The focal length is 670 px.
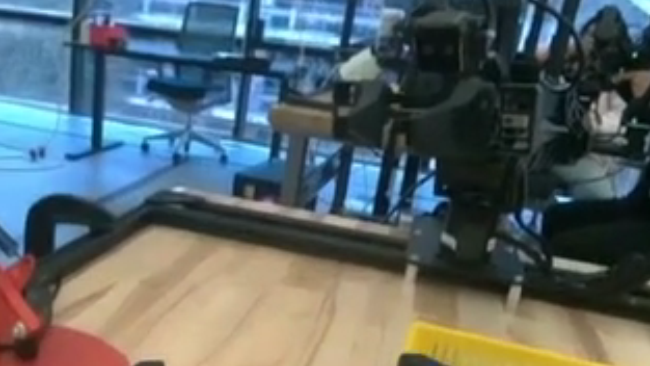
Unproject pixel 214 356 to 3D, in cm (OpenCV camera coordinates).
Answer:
(-8.4, 13.2, 49.7)

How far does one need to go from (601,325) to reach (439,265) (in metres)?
0.167

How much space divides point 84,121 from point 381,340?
15.337ft

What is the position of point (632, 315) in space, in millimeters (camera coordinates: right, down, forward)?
(315, 139, 735)

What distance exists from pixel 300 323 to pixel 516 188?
0.276 meters

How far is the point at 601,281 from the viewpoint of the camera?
75.0 centimetres

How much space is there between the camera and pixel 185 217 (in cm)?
80.3

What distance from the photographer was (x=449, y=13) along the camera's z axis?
2.004 feet

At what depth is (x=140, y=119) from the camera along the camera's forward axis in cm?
478.5

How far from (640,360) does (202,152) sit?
14.056 ft

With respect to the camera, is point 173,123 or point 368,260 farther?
point 173,123

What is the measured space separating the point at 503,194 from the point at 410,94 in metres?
0.175

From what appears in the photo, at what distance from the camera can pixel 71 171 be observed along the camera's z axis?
4.030 metres

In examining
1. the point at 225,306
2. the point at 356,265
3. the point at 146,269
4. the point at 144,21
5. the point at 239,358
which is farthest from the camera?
the point at 144,21

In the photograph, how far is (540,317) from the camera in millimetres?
702

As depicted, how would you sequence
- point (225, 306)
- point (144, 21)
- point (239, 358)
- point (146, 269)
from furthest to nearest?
point (144, 21), point (146, 269), point (225, 306), point (239, 358)

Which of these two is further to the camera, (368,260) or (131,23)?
(131,23)

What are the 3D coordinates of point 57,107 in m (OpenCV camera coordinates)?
(-1.985, -0.568, 4.840)

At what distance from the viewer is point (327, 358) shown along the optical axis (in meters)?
0.530

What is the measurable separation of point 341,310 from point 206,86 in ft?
13.681

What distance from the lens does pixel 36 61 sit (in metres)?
4.807

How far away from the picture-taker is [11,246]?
0.384 m

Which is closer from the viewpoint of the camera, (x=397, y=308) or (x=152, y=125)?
(x=397, y=308)
